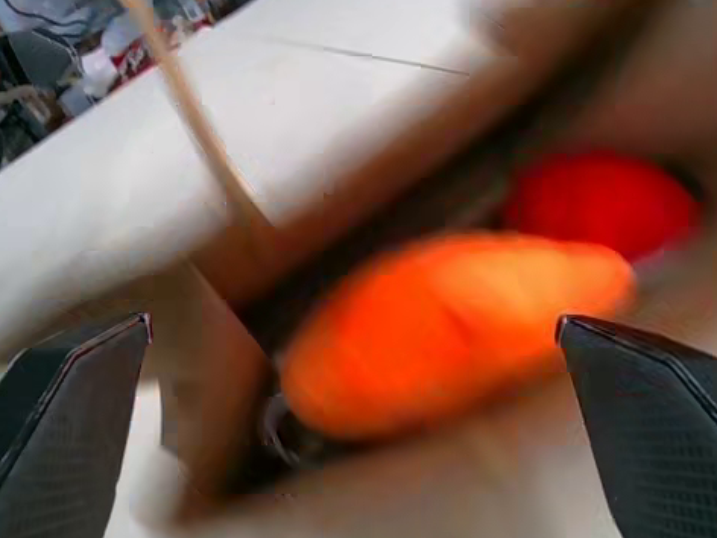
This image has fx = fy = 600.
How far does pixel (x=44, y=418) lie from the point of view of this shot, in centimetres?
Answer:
It's roughly 6.3 centimetres from the lens.
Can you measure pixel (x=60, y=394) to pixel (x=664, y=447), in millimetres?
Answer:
Close to 72 millimetres.
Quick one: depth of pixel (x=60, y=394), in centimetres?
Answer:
Approximately 6.6 centimetres.
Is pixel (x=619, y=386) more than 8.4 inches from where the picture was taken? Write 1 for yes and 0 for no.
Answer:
0
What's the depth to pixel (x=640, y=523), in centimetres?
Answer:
Estimated at 8.0 centimetres.
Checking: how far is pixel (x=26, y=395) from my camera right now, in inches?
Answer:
Looks like 2.5 inches.
